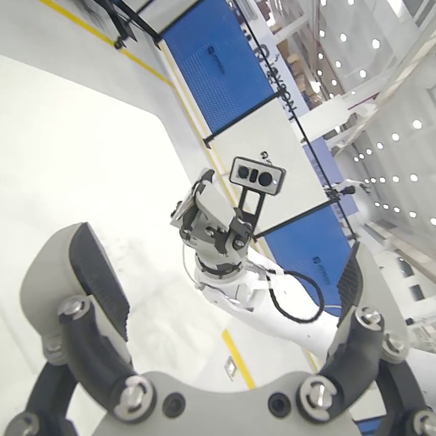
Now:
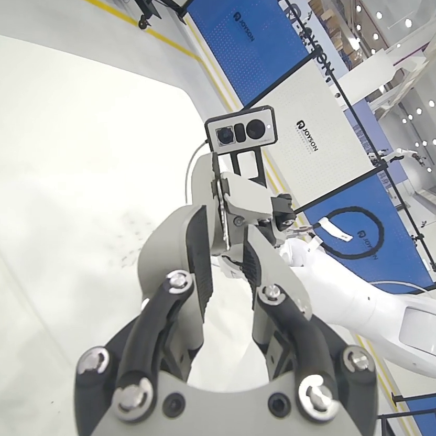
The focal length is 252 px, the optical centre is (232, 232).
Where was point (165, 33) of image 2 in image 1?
[140, 56]
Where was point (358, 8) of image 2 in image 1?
[320, 55]
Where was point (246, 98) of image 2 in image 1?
[215, 126]
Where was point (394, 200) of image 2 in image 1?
[345, 231]
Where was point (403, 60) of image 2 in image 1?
[356, 106]
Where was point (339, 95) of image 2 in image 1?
[299, 131]
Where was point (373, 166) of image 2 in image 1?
[327, 198]
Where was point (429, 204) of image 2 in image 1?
[376, 235]
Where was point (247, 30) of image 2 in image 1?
[219, 63]
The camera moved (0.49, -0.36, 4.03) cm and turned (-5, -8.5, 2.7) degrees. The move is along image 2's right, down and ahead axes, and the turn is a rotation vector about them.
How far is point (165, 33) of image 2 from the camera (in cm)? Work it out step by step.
In image 1: (140, 56)
Lens distortion: too large to triangulate
Estimated depth ≈ 242.9 cm
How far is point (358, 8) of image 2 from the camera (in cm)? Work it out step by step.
In image 1: (320, 55)
Lens distortion: too large to triangulate
Estimated depth ≈ 525.5 cm
